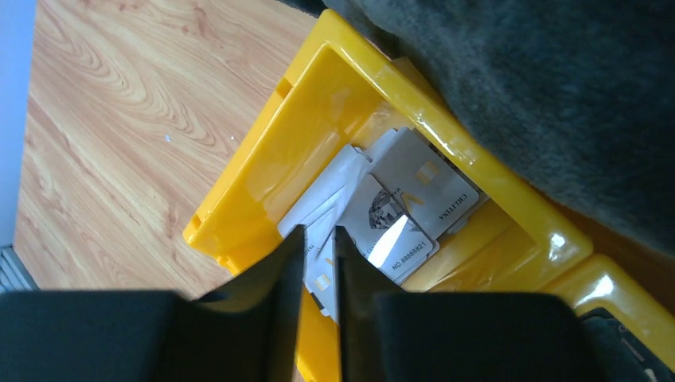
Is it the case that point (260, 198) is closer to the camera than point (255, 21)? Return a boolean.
True
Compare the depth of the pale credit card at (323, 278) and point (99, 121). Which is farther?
point (99, 121)
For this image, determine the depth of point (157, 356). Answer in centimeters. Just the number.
3.6
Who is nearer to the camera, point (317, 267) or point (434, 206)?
point (434, 206)
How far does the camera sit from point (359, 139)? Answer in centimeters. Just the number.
20.3
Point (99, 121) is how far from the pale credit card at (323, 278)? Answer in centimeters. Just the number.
31.5
